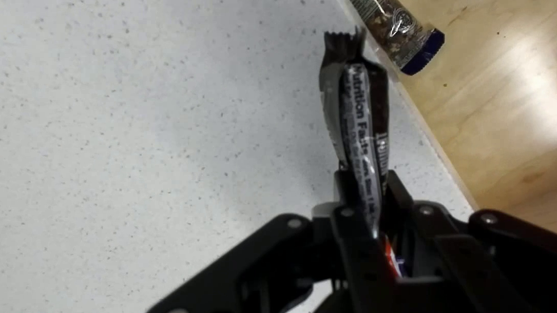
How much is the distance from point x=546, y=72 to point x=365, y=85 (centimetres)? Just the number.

26.9

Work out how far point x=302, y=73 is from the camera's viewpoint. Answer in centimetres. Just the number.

22.0

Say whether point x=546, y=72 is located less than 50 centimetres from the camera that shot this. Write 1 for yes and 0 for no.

1

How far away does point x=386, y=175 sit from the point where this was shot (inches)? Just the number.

5.6

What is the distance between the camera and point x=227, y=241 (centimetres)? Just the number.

28.9

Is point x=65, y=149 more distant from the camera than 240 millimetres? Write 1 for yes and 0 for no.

1

